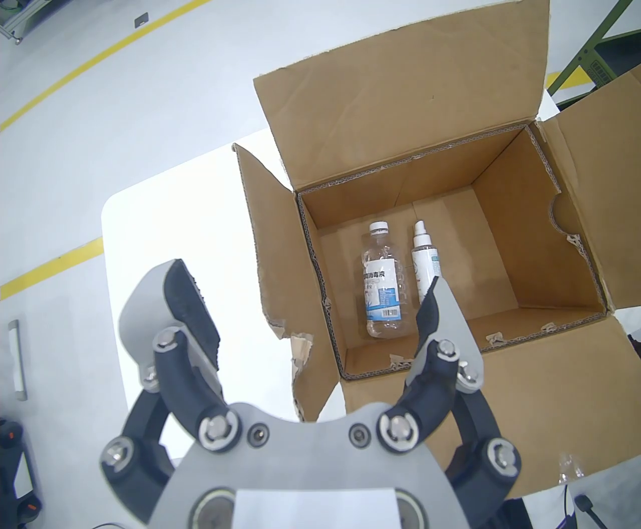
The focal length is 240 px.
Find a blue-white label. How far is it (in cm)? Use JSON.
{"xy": [381, 287], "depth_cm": 35.8}
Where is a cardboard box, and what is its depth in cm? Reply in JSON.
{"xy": [408, 123], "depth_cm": 26.2}
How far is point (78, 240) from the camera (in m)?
1.29
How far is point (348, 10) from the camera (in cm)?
123.5
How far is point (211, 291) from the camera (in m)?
0.47
